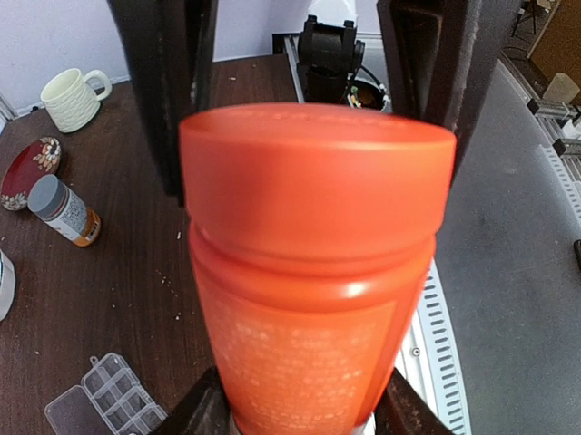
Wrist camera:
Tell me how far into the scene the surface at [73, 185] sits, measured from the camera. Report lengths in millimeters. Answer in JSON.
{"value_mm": 400}

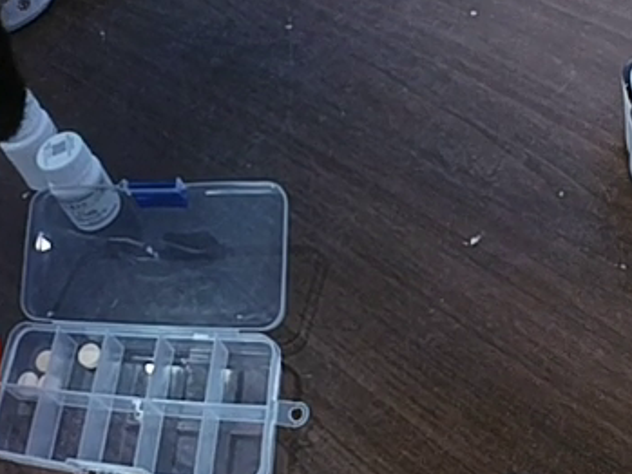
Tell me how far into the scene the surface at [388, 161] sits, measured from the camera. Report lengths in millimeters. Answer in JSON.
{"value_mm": 316}

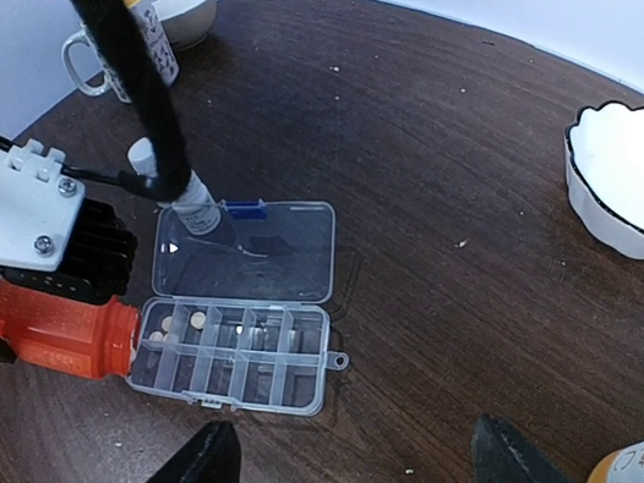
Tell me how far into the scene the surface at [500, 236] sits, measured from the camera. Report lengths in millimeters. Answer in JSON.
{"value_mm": 270}

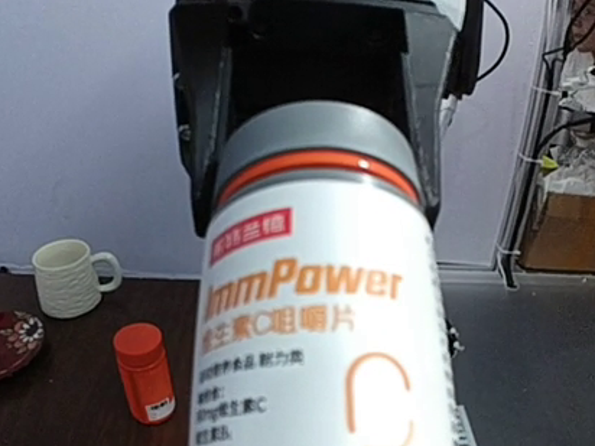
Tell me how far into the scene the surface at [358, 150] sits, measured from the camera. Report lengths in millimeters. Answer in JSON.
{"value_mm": 99}

